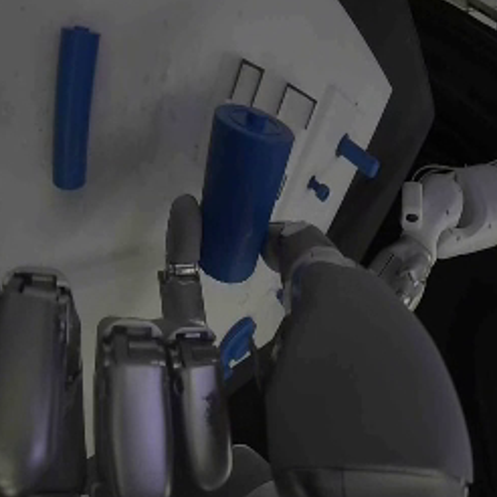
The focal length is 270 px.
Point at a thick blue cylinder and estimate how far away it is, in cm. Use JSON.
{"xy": [79, 49], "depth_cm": 7.1}
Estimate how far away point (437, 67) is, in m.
0.849
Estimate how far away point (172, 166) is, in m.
0.145
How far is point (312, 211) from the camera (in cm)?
29.0
